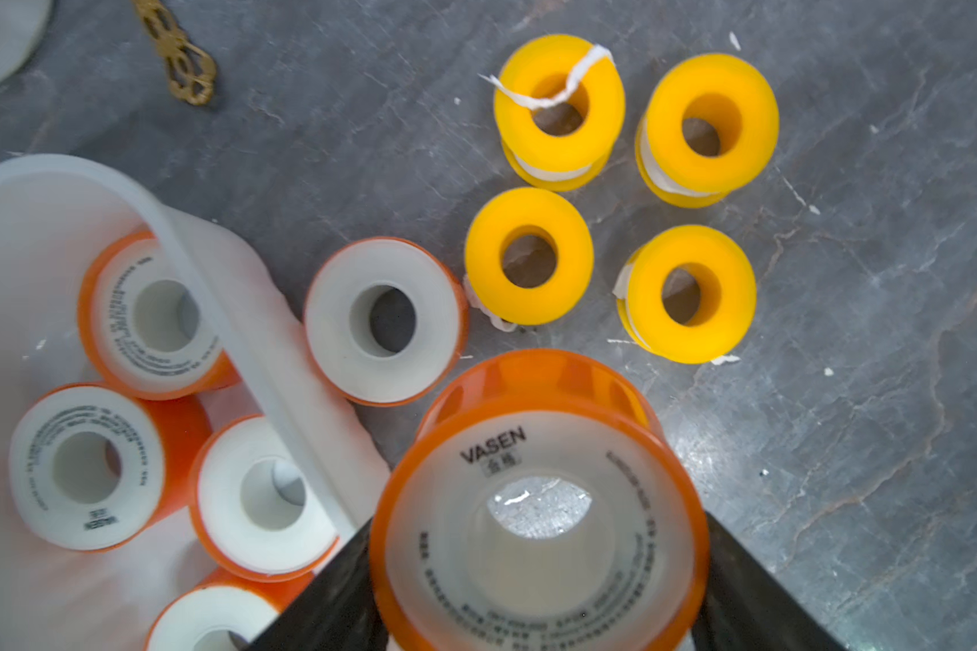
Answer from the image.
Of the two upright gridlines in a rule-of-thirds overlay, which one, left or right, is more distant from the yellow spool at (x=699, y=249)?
left
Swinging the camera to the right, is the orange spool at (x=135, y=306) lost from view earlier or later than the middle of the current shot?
earlier
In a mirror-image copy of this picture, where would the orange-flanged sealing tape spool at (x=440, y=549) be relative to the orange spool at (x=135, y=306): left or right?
left
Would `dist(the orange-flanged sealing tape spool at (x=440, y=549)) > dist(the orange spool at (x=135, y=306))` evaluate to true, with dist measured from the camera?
no
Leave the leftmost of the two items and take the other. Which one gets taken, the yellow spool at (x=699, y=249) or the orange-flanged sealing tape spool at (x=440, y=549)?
the yellow spool
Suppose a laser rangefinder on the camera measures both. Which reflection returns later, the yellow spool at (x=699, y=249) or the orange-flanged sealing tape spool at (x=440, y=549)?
the yellow spool
